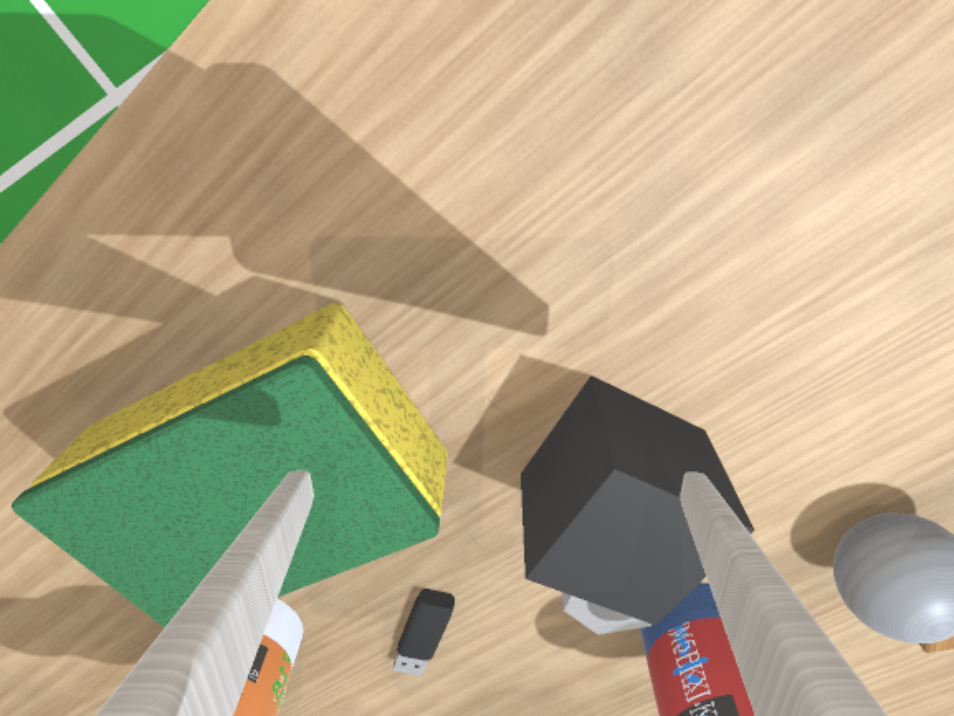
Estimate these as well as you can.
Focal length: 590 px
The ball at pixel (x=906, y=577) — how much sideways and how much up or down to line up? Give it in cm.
right: 11.9 centimetres and down: 5.8 centimetres
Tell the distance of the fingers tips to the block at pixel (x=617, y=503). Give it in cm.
3.6 centimetres
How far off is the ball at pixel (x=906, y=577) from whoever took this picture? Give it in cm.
17.4 centimetres
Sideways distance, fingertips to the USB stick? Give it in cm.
left: 2.9 centimetres
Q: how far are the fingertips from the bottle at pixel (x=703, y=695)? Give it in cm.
12.1 centimetres
